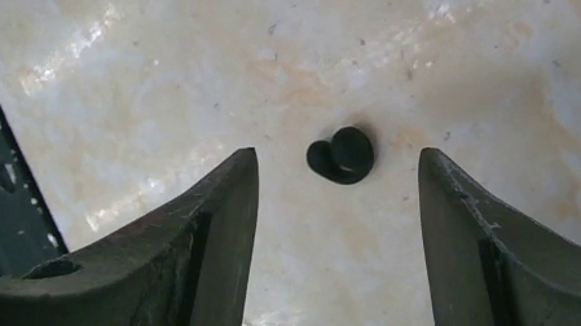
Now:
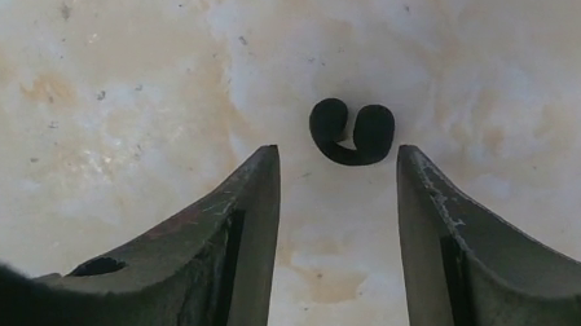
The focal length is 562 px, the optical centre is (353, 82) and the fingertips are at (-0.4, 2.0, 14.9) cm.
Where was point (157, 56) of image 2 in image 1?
[485, 94]
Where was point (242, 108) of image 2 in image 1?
[568, 125]
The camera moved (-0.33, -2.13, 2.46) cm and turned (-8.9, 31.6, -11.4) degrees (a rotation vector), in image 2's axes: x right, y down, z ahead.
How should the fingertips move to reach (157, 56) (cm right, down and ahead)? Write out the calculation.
Same point in image 1: (485, 94)
Lens distortion: small
With the camera's turn undone = (485, 94) rotated by (8.9, -31.6, 11.4) degrees = (172, -2)
Parallax in y = -2 - 56 = -58 px
Pixels from centre = -2 - 82 = -84 px
Depth = (focal length * move down - pixels from centre * move ahead) / parallax = (562 * (-2.13) - (-84) * 2.46) / (-58) = (-1197.06 - (-206.64)) / (-58) = -990.42 / (-58) = 17.1 cm
Right of the camera = (x - centre x) * depth / focal length = (157 - 353) * 17.1 / 562 = -6.0 cm
Down from the camera = (y - centre y) * depth / focal length = (56 - 82) * 17.1 / 562 = -0.8 cm
Offset = (right, down, depth) - fingertips = (-6.0, -0.8, 17.1) - (-0.4, 2.0, 14.9) = (-5.6, -2.8, 2.2) cm
Would the fingertips close on that exact spot? no
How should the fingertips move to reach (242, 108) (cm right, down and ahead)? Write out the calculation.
Same point in image 1: (568, 125)
Lens distortion: small
With the camera's turn undone = (568, 125) rotated by (8.9, -31.6, 11.4) degrees = (245, 45)
Parallax in y = 45 - 108 = -63 px
Pixels from centre = 45 - 82 = -37 px
Depth = (focal length * move down - pixels from centre * move ahead) / parallax = (562 * (-2.13) - (-37) * 2.46) / (-63) = (-1197.06 - (-91.02)) / (-63) = -1106.04 / (-63) = 17.6 cm
Right of the camera = (x - centre x) * depth / focal length = (242 - 353) * 17.6 / 562 = -3.5 cm
Down from the camera = (y - centre y) * depth / focal length = (108 - 82) * 17.6 / 562 = 0.8 cm
Offset = (right, down, depth) - fingertips = (-3.5, 0.8, 17.6) - (-0.4, 2.0, 14.9) = (-3.1, -1.2, 2.7) cm
Would the fingertips close on that exact spot? no
